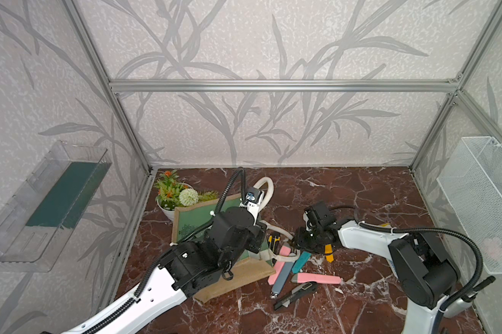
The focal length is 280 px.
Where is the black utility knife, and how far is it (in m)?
(299, 291), 0.871 m
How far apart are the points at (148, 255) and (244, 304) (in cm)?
37.7
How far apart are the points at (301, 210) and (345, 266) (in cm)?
26.6
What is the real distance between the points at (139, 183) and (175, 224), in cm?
49.7
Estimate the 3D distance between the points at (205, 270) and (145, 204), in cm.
75.6
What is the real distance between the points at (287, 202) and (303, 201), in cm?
6.1
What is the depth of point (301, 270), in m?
0.93
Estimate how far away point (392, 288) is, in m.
0.89
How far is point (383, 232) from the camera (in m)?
0.60
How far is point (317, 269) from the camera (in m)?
0.93
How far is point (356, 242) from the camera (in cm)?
66.0
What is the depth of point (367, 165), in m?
1.25
